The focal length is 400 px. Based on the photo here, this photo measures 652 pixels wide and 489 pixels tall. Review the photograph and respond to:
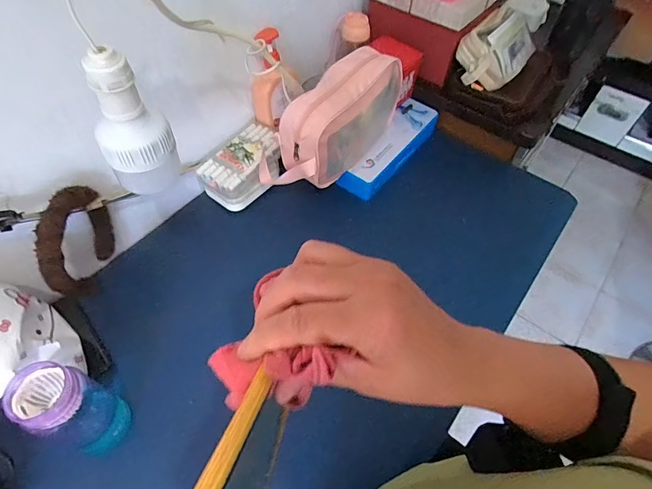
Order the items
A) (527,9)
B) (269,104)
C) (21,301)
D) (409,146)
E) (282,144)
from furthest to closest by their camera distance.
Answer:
(527,9)
(409,146)
(269,104)
(282,144)
(21,301)

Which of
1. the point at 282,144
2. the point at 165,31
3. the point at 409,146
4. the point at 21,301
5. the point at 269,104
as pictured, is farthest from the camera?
the point at 409,146

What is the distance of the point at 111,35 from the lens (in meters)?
0.547

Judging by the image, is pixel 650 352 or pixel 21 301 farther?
pixel 650 352

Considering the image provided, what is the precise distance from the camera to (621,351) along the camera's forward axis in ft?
6.944

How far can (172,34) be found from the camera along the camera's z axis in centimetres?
60.0

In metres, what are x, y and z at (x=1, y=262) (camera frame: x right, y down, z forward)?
(-0.457, 0.025, 0.562)

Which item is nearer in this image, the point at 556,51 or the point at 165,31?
the point at 165,31

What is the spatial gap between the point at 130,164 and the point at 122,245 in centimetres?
39.7

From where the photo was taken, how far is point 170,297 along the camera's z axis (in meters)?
0.813

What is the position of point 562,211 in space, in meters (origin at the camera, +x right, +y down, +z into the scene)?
(0.503, -0.070, 0.848)

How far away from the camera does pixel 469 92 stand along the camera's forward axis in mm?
877

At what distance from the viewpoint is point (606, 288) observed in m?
2.342

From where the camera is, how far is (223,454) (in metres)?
0.160

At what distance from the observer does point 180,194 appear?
31.41 inches

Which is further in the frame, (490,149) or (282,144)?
(490,149)

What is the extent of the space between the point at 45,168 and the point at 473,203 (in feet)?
2.890

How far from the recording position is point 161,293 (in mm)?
805

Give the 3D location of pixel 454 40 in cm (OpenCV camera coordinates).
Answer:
(26.9, -42.5, 83.2)

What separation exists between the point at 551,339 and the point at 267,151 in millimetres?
1767

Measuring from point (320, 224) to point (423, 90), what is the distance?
403mm

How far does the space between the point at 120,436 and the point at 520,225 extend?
88.1cm

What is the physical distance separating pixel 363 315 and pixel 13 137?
54.0 cm
